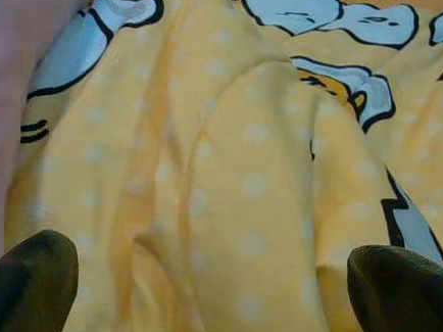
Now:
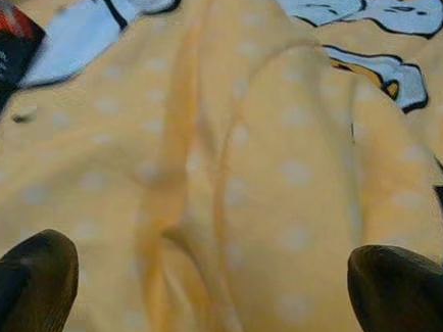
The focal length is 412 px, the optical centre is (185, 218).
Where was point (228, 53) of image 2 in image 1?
[198, 70]
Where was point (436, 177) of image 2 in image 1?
[385, 190]
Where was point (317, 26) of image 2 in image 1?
[294, 35]
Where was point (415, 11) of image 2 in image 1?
[388, 22]
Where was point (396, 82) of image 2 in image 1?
[364, 93]
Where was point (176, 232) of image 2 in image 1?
[145, 238]
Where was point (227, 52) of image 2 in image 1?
[197, 69]
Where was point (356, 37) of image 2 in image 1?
[329, 47]
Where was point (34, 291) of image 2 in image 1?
on the gripper
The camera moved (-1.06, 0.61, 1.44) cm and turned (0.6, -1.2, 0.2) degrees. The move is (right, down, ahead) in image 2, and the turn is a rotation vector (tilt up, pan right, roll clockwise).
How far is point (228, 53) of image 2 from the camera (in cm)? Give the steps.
Match in image 1: (198, 70)
Lens distortion: small
With the camera's turn undone = (198, 70) rotated by (-0.6, 1.2, -0.2) degrees = (206, 75)
Parallax in x = 206 − 228 = -22 px
Pixels from centre = 206 − 185 = 21 px
Depth = (focal length × move right − pixels from centre × move ahead) / parallax = (412 × (-1.06) − 21 × 1.44) / (-22) = (-436.72 − 30.24) / (-22) = -466.96 / (-22) = 21.2 cm
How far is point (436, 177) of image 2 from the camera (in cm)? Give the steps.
Match in image 1: (385, 190)
Lens distortion: small
With the camera's turn undone = (385, 190) rotated by (-0.6, 1.2, -0.2) degrees = (396, 193)
Parallax in x = 396 − 436 = -40 px
Pixels from centre = 396 − 185 = 211 px
Depth = (focal length × move right − pixels from centre × move ahead) / parallax = (412 × (-1.06) − 211 × 1.44) / (-40) = (-436.72 − 303.84) / (-40) = -740.56 / (-40) = 18.5 cm
